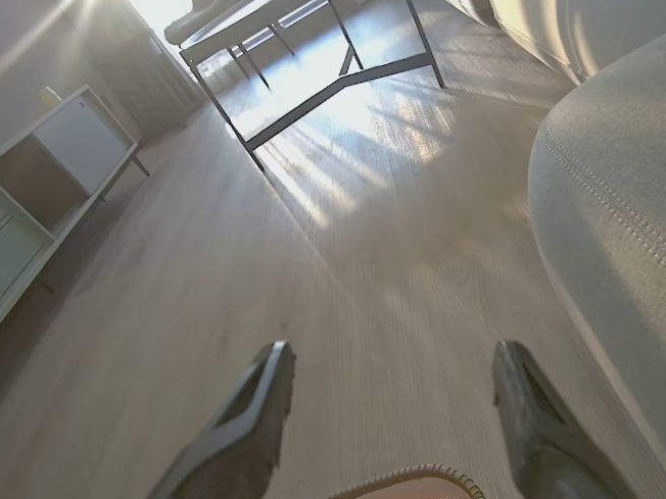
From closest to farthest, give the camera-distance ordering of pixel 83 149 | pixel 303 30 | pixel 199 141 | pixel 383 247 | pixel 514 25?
pixel 383 247 < pixel 514 25 < pixel 83 149 < pixel 199 141 < pixel 303 30

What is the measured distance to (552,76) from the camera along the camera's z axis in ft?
4.197

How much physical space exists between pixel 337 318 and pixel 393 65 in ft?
3.626

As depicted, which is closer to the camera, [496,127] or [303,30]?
[496,127]

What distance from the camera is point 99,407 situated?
123.3cm

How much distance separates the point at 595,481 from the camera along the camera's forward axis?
2.82 inches

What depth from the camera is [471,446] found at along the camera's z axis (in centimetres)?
61.0

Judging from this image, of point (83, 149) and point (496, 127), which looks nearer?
point (496, 127)

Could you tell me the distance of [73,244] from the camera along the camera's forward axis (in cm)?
262.1

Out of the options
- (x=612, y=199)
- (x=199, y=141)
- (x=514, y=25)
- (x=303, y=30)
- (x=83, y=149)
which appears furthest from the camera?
(x=303, y=30)

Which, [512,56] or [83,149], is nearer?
[512,56]

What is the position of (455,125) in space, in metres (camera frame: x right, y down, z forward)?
(0.336, -0.341, 1.364)

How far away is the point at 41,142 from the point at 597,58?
83.58 inches

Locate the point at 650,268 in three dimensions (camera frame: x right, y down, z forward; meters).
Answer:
(0.185, 0.011, 0.274)

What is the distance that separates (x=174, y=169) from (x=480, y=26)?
164.1cm

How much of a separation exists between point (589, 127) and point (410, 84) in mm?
1524

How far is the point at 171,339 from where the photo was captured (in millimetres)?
1297

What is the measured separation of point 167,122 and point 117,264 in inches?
79.17

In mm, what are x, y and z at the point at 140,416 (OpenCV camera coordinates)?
(-406, 358, 1101)

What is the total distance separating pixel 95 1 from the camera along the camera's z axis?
11.596ft

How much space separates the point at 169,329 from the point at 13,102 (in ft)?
7.427

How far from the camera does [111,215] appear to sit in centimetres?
264.4

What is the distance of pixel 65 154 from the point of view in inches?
90.49
